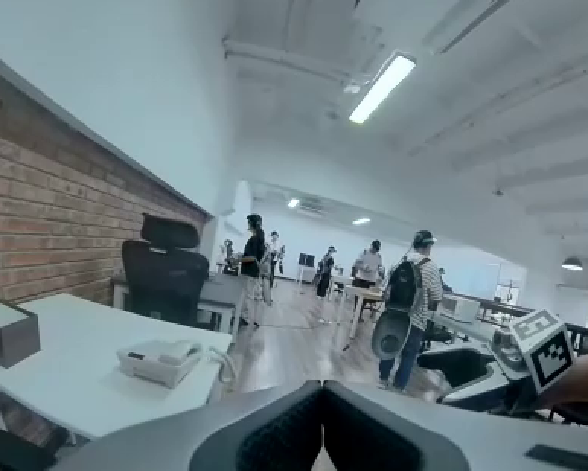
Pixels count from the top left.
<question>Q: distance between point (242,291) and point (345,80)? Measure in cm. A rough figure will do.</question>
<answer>217</answer>
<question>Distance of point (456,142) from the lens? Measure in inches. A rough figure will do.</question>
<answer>130</answer>
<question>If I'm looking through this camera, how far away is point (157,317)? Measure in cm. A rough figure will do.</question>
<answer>123</answer>
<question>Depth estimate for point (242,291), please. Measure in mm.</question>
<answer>1783</answer>
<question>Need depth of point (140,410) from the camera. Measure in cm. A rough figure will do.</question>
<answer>34</answer>
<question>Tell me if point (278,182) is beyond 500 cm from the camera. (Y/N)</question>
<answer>N</answer>
